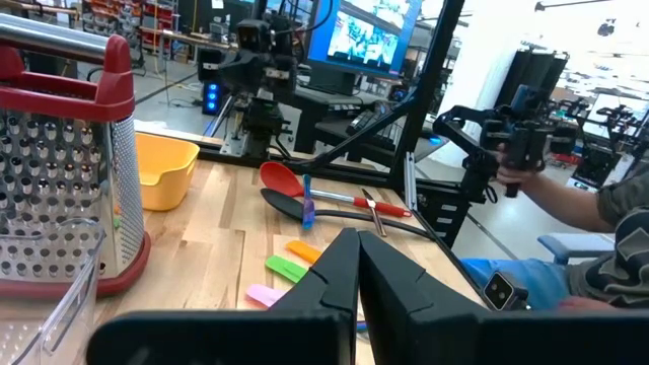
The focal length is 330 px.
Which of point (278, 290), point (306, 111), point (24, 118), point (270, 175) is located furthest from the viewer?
point (306, 111)

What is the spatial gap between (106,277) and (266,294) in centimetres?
14.8

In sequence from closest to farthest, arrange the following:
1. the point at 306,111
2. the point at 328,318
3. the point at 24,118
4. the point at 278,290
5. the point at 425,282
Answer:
the point at 328,318, the point at 425,282, the point at 24,118, the point at 278,290, the point at 306,111

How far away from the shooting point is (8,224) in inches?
9.73

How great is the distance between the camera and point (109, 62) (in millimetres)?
236

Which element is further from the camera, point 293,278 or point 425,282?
point 293,278

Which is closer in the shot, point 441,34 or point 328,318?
point 328,318

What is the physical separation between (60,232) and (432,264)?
0.43m

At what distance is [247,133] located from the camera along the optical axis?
2.235 feet

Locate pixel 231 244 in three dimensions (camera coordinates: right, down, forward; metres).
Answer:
(-0.116, 0.072, 0.398)

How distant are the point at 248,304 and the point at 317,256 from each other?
11.3 cm

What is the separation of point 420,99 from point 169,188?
1.658 ft

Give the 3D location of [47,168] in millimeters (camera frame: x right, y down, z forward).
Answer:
(-207, -13, 240)

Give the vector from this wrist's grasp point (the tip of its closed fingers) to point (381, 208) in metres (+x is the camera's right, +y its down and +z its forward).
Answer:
(0.083, 0.019, 0.454)

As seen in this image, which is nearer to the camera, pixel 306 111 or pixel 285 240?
pixel 285 240

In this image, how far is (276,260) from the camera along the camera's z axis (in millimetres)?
391

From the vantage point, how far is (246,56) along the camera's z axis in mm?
511

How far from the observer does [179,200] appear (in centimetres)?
43.8

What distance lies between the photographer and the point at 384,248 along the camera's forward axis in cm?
8.9

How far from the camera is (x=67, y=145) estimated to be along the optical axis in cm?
23.7

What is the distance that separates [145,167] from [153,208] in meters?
0.11

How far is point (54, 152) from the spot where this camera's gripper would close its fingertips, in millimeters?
248

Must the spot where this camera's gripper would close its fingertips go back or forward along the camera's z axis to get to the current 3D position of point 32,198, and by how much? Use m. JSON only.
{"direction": "forward", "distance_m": 0.135}

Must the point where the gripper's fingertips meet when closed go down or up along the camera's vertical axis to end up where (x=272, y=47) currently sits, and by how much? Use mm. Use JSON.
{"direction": "up", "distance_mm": 243}

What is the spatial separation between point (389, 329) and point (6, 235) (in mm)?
314

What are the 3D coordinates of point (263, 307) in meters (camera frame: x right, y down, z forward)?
(-0.065, 0.124, 0.333)

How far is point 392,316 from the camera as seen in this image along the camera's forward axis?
0.222ft
